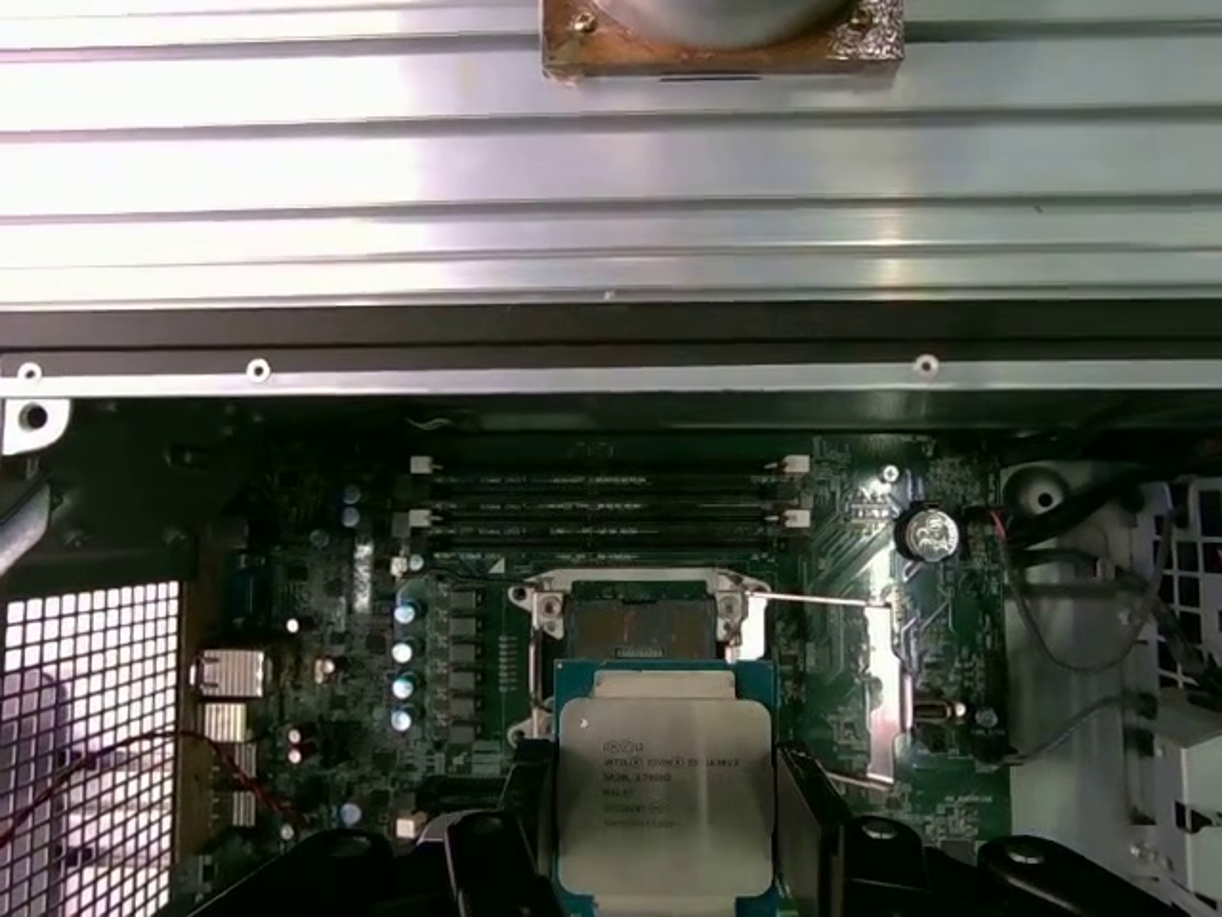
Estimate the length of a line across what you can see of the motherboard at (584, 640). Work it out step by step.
Physical span ≈ 30.6 cm
Edge pixels: (212, 635), (1003, 646)
Span in the image = √((1003 - 212)² + (646 - 635)²) = 791 px
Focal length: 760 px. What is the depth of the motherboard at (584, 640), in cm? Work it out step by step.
Distance = focal length × physical span / span in the image = 760 × 30.6 / 791 = 29.4 cm
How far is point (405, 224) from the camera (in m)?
0.333
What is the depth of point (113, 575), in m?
0.231
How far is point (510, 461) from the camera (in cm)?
30.2
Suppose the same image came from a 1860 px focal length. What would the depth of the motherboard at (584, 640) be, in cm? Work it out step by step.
Distance = focal length × physical span / span in the image = 1860 × 30.6 / 791 = 72.0 cm
